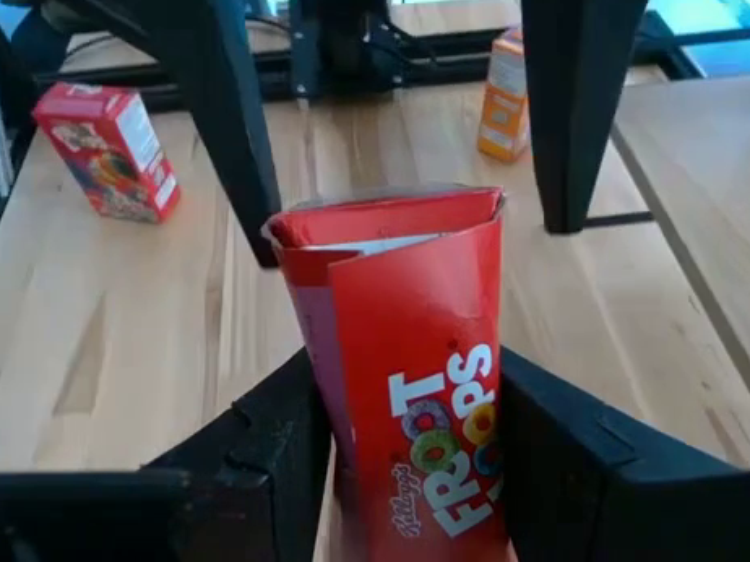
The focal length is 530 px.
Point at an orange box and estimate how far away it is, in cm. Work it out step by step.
Position in the image: (505, 101)
Opposite edges: (503, 34), (503, 159)
Apparent span = 159 - 34 = 125 px
True span: about 12.2 cm
Depth = focal length * true span / apparent span = 530 * 12.2 / 125 = 51.7 cm
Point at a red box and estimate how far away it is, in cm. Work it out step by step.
Position in the image: (94, 122)
Opposite edges: (72, 85), (161, 220)
Apparent span = sqrt((161 - 72)^2 + (220 - 85)^2) = 162 px
True span: about 13.5 cm
Depth = focal length * true span / apparent span = 530 * 13.5 / 162 = 44.2 cm
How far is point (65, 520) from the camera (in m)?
0.04
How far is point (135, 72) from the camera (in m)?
0.62
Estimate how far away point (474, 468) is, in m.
0.08
